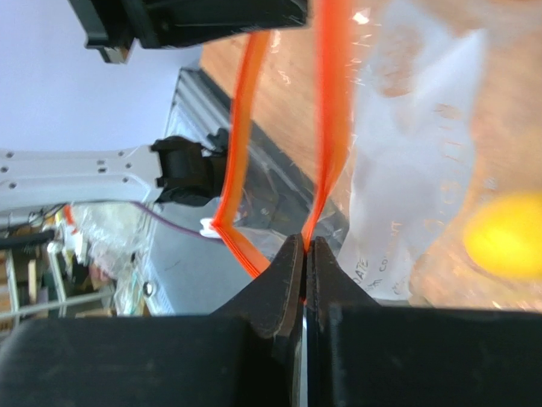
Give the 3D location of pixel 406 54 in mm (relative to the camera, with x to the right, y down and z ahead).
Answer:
(133, -146, 368)

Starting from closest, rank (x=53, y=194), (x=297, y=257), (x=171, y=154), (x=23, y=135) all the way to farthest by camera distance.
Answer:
(x=297, y=257)
(x=53, y=194)
(x=171, y=154)
(x=23, y=135)

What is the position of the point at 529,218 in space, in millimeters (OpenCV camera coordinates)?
(174, 10, 246)

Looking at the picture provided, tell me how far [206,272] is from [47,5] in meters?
0.508

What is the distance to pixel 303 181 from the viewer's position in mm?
513

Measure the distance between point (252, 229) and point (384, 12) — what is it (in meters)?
0.337

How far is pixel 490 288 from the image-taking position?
0.318 meters

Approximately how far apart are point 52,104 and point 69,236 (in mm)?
451

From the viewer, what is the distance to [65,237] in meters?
1.086

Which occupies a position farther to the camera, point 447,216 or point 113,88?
point 113,88

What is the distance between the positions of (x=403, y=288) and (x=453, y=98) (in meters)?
0.191

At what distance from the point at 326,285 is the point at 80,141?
821mm

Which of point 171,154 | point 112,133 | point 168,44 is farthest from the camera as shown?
point 112,133

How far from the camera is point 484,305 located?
32.4 cm

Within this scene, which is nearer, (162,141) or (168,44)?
(168,44)

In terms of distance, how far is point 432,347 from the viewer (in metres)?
0.031

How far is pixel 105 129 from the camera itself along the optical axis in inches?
31.80

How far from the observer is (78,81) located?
28.38 inches

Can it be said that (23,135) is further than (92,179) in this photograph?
Yes

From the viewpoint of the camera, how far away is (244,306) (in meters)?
0.083

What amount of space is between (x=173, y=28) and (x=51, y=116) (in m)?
0.644

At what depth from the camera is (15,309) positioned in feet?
12.304

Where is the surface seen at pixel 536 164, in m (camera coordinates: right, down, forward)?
(0.206, -0.030, 0.282)
